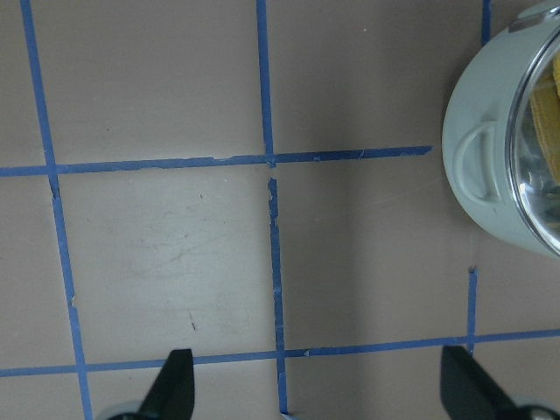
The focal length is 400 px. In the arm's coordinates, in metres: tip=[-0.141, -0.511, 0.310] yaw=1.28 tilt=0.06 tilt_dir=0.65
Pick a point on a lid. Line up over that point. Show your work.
Lid: pixel (541, 139)
Going straight down, the gripper lands at: (280, 223)
Error right in the picture ≈ 0.262 m
Error up in the picture ≈ 0.093 m
Picture right, in the arm's axes = (cos(yaw), sin(yaw)) = (cos(1.28), sin(1.28)) = (0.287, 0.958)
Picture up, in the arm's axes = (-sin(yaw), cos(yaw)) = (-0.958, 0.287)
Move = error right × picture right + error up × picture up = 0.262 × (0.287, 0.958) + 0.093 × (-0.958, 0.287) = (-0.014, 0.278) m
New position = tip + move = (-0.141, -0.511) + (-0.014, 0.278) = (-0.155, -0.233) m
Length of the move = √((-0.014)² + 0.278²) = 0.278 m
Lined up before moving (within 0.02 m)? 0.278 ≥ 0.02, so no
